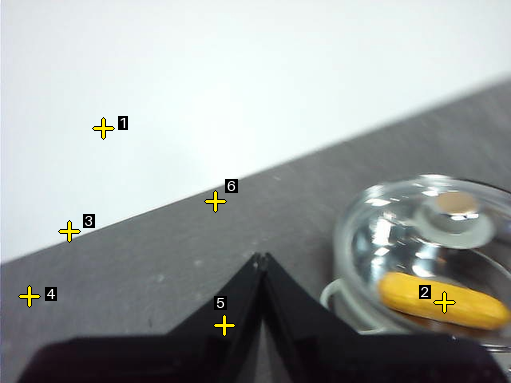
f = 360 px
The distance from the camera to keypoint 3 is 71.6 centimetres.
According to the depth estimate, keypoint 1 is 63.2 centimetres from the camera.
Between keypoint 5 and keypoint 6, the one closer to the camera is keypoint 5.
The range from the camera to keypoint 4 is 61.8 centimetres.
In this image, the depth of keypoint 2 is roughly 39.6 centimetres.
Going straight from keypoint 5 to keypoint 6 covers 67.4 centimetres.
